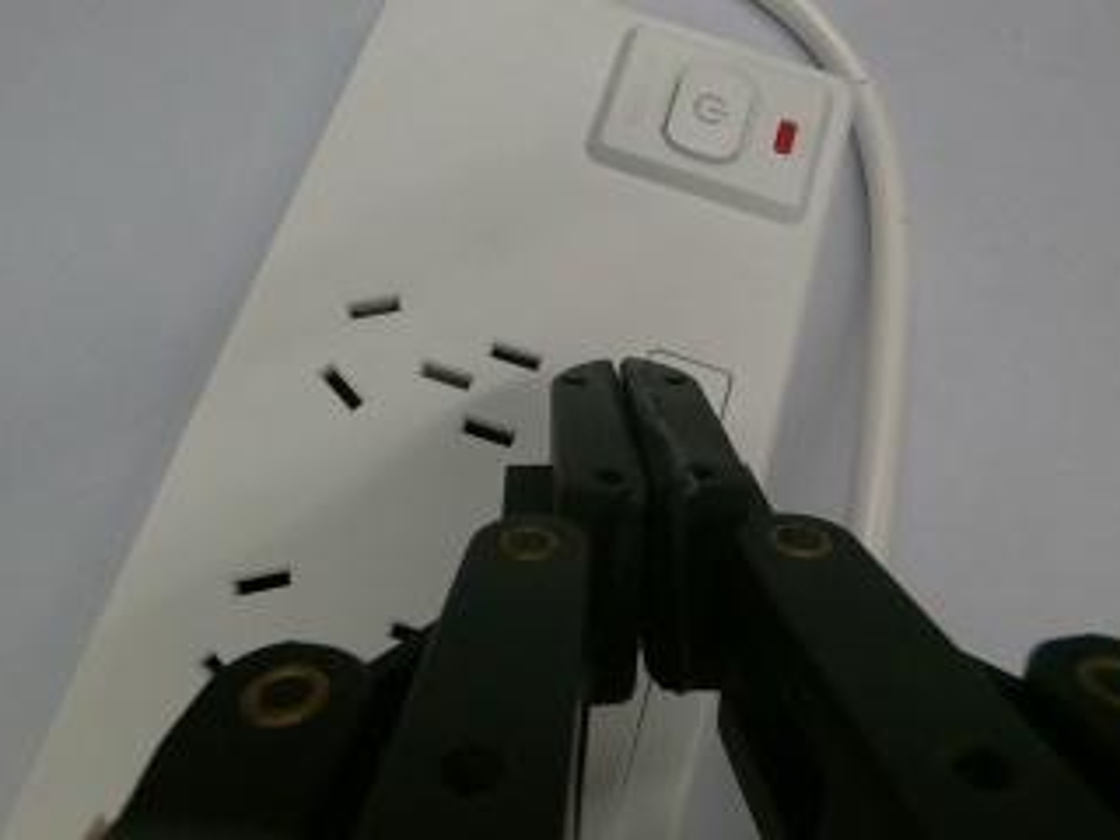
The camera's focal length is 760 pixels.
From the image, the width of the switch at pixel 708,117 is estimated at 1.3 cm.
